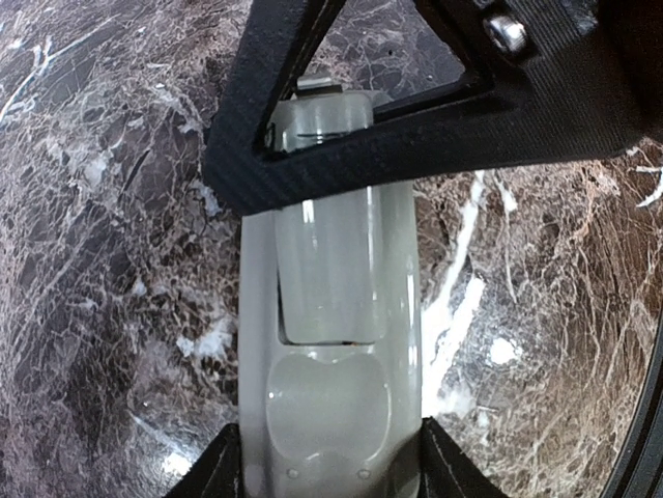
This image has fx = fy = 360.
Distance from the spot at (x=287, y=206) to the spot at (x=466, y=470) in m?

0.071

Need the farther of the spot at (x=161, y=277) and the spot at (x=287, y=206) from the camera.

spot at (x=161, y=277)

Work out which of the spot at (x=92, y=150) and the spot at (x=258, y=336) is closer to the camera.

spot at (x=258, y=336)

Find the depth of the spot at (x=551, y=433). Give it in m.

0.099

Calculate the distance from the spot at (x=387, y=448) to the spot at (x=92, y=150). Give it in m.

0.144

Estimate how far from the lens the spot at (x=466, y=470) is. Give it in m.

0.063

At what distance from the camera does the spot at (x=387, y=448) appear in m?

0.077

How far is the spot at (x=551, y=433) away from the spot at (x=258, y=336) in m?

0.110

